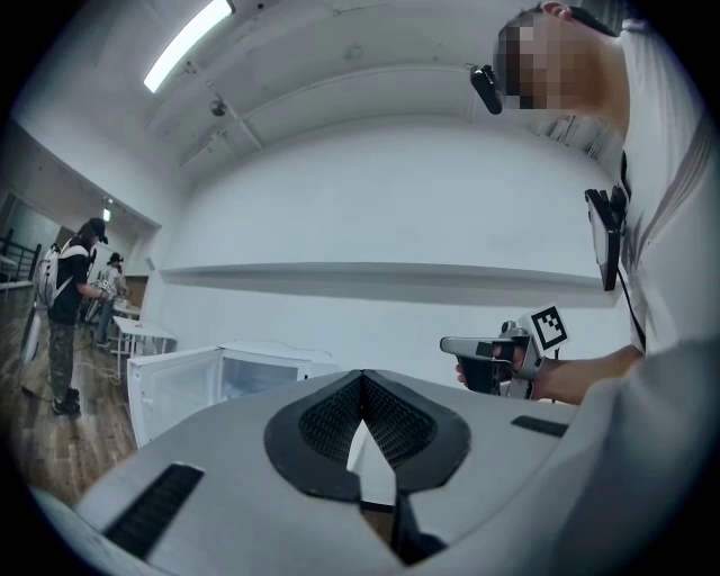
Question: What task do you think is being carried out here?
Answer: Someone seems to be using hand-held grippers to work at a white microwave-like appliance, though the exact step isn't clear.

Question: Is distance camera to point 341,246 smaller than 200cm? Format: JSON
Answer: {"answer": true}

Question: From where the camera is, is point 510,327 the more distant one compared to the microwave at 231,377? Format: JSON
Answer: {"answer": false}

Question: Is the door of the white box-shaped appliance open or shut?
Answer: It's open.

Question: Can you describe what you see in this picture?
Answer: A fisheye view past grey and black gripper jaws shows a white-walled room with a white microwave-like appliance, a person in a light top close by on the right, and other people working near tables on the left.

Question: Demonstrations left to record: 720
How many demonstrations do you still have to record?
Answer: 720 demonstrations

